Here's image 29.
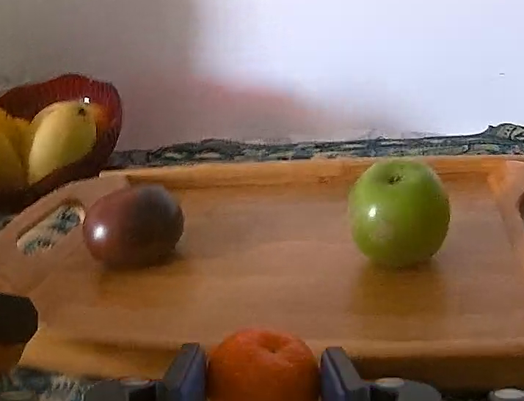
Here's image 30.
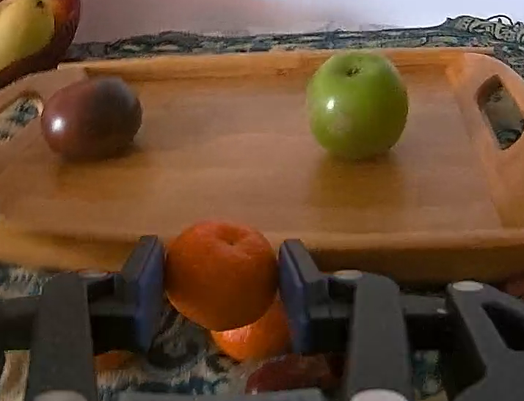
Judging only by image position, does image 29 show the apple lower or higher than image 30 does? lower
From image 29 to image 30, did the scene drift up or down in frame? up
